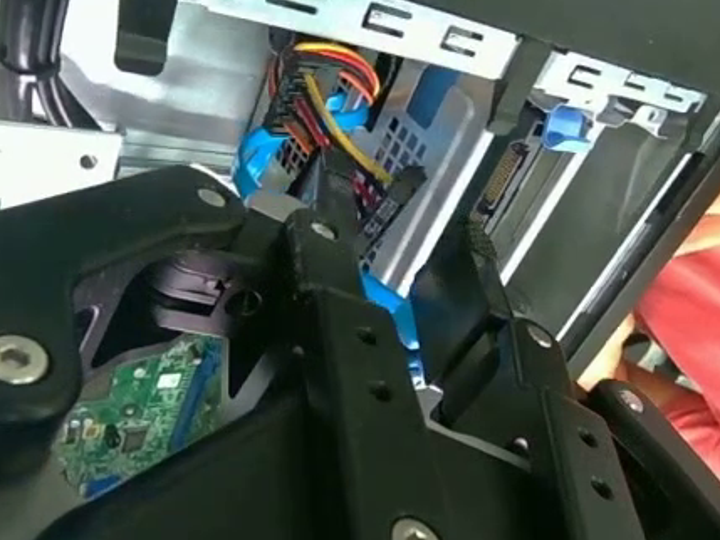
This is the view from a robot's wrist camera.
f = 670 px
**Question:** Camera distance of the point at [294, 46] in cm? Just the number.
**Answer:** 18.4

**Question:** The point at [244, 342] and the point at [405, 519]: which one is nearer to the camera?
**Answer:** point at [405, 519]

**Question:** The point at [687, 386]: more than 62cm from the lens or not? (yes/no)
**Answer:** yes

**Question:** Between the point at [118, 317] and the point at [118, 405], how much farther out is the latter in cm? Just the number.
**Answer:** 30.1

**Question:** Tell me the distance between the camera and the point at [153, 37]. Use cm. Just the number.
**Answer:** 11.6

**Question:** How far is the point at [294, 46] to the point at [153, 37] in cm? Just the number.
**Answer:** 7.3

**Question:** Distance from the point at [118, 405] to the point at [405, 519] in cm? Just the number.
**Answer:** 37.4

